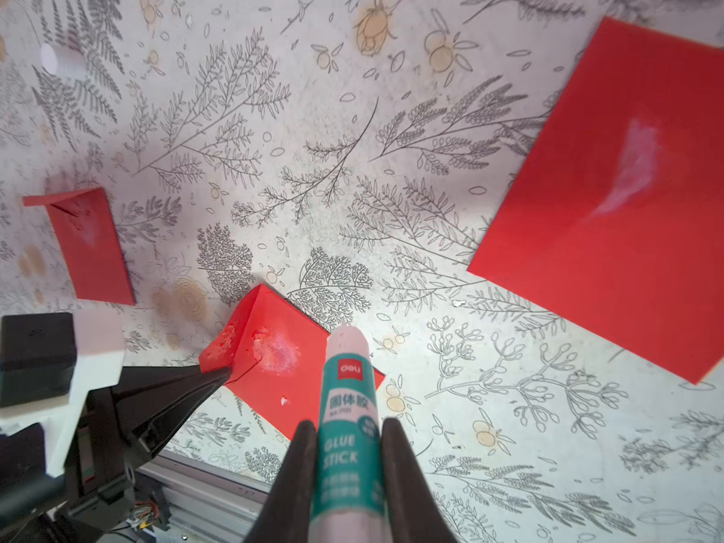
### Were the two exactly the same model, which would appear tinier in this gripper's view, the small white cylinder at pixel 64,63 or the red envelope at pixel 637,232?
The small white cylinder

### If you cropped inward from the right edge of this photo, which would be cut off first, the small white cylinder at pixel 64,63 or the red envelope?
The red envelope

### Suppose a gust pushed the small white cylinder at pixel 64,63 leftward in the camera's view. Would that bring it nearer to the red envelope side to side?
No

